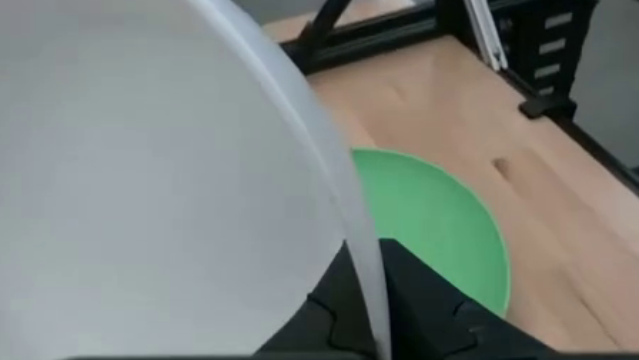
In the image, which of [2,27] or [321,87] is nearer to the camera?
[2,27]

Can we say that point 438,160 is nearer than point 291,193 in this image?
No

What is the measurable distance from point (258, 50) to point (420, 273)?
4.8 cm

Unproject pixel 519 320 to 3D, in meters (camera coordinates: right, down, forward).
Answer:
(0.152, 0.106, 0.343)

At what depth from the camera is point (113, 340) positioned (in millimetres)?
138

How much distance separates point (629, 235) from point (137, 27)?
1.369 feet

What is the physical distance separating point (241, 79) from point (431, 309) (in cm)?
6.4

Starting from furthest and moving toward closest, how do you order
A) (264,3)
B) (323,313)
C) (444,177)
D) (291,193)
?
(264,3), (444,177), (291,193), (323,313)

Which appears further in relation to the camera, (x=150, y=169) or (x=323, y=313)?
(x=150, y=169)

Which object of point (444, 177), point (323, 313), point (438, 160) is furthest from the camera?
point (438, 160)

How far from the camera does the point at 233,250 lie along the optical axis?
0.404 feet

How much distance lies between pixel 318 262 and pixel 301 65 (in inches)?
22.03

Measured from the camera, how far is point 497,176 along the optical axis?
1.487 ft

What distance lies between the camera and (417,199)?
1.376 feet

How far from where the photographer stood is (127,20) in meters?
0.109

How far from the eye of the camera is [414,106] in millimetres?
557

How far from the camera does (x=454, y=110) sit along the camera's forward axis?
537mm

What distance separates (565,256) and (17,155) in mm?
386

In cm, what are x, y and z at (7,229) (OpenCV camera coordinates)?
(-9.2, 1.5, 13.8)

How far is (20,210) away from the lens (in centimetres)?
13.6

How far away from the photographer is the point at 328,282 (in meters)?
0.081

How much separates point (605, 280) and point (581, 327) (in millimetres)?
50

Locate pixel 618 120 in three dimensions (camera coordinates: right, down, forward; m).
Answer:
(1.143, -0.226, 1.719)
